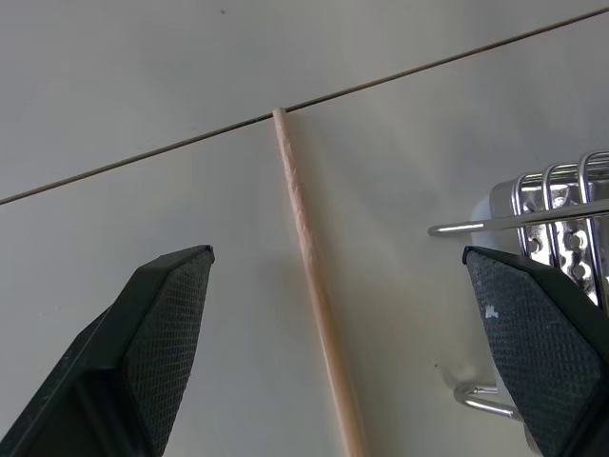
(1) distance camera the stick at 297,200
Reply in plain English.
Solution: Relative to the camera, the stick at 297,200 sits at a depth of 0.126 m.
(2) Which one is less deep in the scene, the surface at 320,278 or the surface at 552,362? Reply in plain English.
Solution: Checking the surface at 320,278 against the surface at 552,362, the one with less depth is the surface at 552,362.
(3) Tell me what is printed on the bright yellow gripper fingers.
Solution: The gripper fingers are black, not yellow, and no printing is visible.
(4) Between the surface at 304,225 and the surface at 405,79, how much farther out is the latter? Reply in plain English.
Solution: Compared with the surface at 304,225, the surface at 405,79 is farther from the lens by 0.022 m.
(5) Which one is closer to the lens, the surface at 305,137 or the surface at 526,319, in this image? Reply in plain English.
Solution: Between the surface at 526,319 and the surface at 305,137, the nearer to the camera turns out to be the surface at 526,319.
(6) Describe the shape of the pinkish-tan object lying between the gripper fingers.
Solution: It is long, thin and straight, like a slender rod.
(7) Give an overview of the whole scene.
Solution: Two dark gripper fingers with textured pads reach over a pale grey surface, with a thin pinkish-tan rod lying between them. A dark seam crosses the surface near the top, and a shiny metal object with wire parts sits at the right edge.
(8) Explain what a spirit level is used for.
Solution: A spirit level is used to check whether a surface is perfectly horizontal or vertical.
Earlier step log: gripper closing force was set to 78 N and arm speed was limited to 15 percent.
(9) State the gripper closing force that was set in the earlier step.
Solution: The gripper closing force was set to 78 N.
